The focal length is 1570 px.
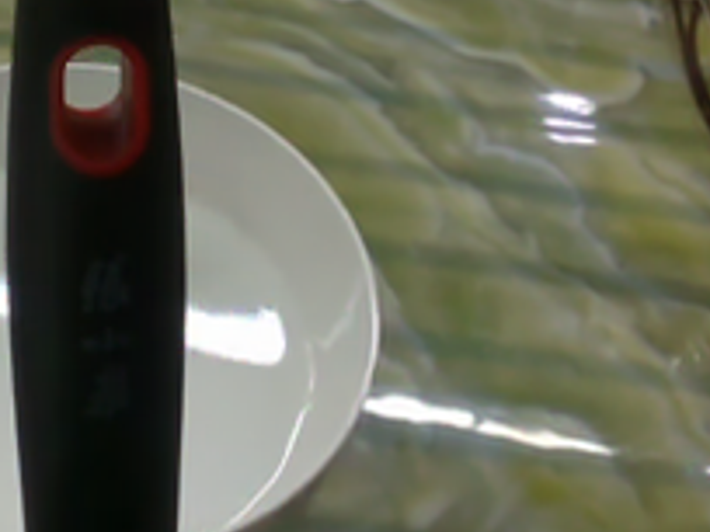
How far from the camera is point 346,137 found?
635 millimetres

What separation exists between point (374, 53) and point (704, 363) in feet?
0.596

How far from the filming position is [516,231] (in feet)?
2.045

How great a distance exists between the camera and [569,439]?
57.2 centimetres

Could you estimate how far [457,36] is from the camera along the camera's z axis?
0.682 meters

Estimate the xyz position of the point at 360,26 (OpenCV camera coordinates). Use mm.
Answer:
(3, -103, 674)

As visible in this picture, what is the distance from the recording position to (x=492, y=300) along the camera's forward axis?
1.972 ft

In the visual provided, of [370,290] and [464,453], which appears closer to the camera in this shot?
[370,290]

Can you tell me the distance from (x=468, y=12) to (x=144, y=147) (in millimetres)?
546

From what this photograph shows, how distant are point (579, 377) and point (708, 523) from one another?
65 millimetres

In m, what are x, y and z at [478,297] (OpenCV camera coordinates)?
(0.045, 0.011, 0.601)

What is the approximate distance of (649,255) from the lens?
630 mm

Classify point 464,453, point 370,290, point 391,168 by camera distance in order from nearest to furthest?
point 370,290
point 464,453
point 391,168

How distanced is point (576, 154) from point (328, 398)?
21.5cm

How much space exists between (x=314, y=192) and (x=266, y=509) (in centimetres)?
12.1

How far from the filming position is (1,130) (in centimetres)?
52.1

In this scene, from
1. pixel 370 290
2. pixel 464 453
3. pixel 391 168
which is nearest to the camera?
pixel 370 290

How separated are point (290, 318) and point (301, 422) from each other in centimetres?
4.4

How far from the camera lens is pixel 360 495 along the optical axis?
540 mm

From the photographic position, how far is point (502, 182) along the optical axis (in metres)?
0.637

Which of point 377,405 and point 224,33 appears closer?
point 377,405

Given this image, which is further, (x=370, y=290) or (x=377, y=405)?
(x=377, y=405)

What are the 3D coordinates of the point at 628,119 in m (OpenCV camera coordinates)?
(0.112, -0.061, 0.672)
